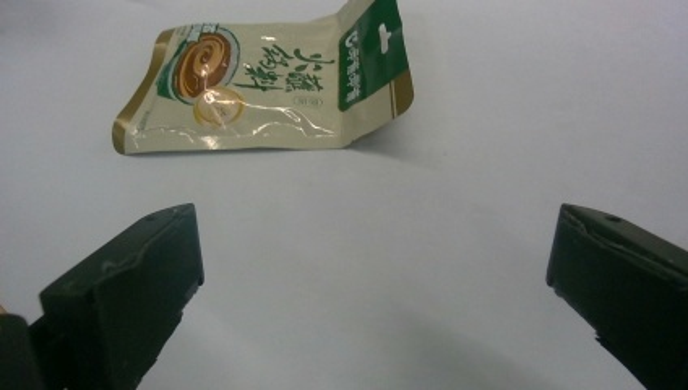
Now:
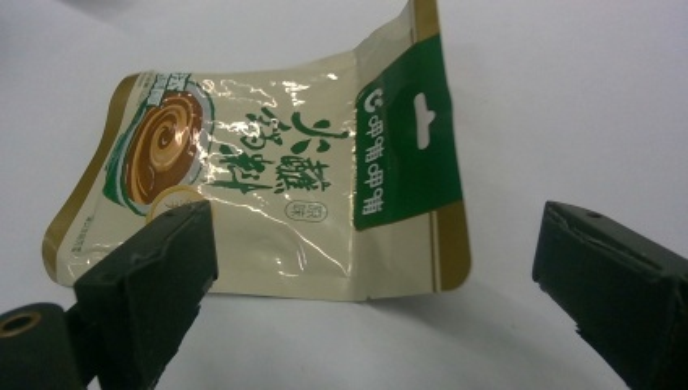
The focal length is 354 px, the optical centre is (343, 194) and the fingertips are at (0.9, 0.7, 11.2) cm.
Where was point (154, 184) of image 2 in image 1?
[198, 85]
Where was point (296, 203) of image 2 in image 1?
[300, 97]
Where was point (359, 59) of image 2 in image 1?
[340, 18]
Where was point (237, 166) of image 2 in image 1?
[257, 77]
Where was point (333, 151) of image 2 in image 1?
[324, 70]
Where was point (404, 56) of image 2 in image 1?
[371, 7]
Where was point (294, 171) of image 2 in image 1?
[298, 80]
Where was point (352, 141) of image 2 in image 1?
[337, 64]
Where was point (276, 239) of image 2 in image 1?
[286, 116]
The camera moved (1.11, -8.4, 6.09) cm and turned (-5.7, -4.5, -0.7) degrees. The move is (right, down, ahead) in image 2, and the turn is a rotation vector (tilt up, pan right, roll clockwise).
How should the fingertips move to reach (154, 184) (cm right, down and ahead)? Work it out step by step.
Same point in image 1: (198, 85)
Lens distortion: small
Corrected for the turn = (198, 85) rotated by (5.7, 4.5, 0.7) degrees = (227, 47)
Disparity in y = 47 - 184 = -137 px
Pixels from centre = 47 - 194 = -147 px
Depth = (focal length * move down - pixels from centre * move ahead) / disparity = (354 * (-8.4) - (-147) * 6.09) / (-137) = (-2973.6 - (-895.23)) / (-137) = -2078.37 / (-137) = 15.2 cm
Right of the camera = (x - centre x) * depth / focal length = (154 - 343) * 15.2 / 354 = -8.1 cm
Down from the camera = (y - centre y) * depth / focal length = (184 - 194) * 15.2 / 354 = -0.4 cm
Offset = (right, down, depth) - fingertips = (-8.1, -0.4, 15.2) - (0.9, 0.7, 11.2) = (-9.0, -1.1, 4.0) cm
Would closing now pinch that exact spot? no
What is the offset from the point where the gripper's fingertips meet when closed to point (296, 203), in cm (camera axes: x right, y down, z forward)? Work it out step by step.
Same point in image 1: (300, 97)
Lens distortion: small
Corrected for the turn = (300, 97) rotated by (5.7, 4.5, 0.7) degrees = (329, 58)
Disparity in y = 58 - 203 = -145 px
Pixels from centre = 58 - 194 = -136 px
Depth = (focal length * move down - pixels from centre * move ahead) / disparity = (354 * (-8.4) - (-136) * 6.09) / (-145) = (-2973.6 - (-828.24)) / (-145) = -2145.36 / (-145) = 14.8 cm
Right of the camera = (x - centre x) * depth / focal length = (296 - 343) * 14.8 / 354 = -2.0 cm
Down from the camera = (y - centre y) * depth / focal length = (203 - 194) * 14.8 / 354 = 0.4 cm
Offset = (right, down, depth) - fingertips = (-2.0, 0.4, 14.8) - (0.9, 0.7, 11.2) = (-2.9, -0.3, 3.6) cm
Would closing now pinch that exact spot? no
